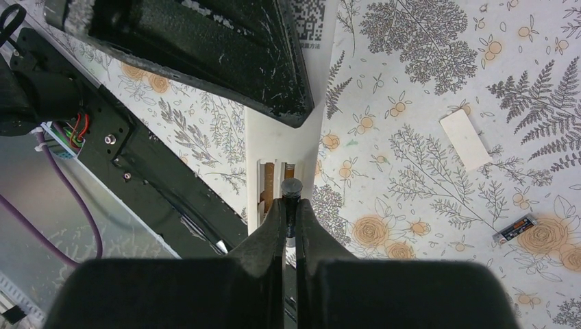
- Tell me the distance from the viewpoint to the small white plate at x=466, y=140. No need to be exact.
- approx. 0.29 metres
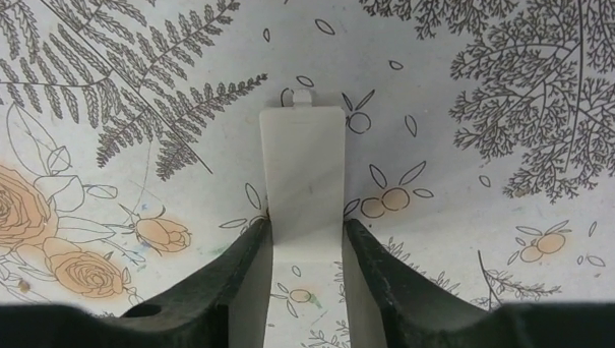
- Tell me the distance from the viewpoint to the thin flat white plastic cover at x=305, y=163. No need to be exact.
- approx. 0.13 metres
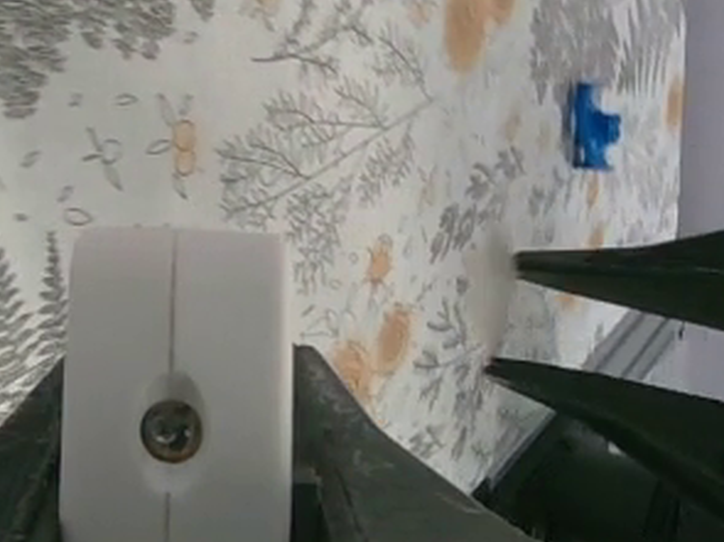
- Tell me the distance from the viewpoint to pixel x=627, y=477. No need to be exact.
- approx. 0.59 metres
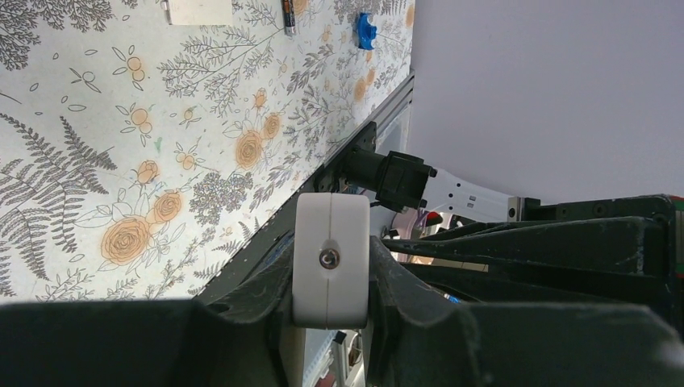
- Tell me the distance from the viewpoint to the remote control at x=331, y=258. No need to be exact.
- approx. 0.10 metres
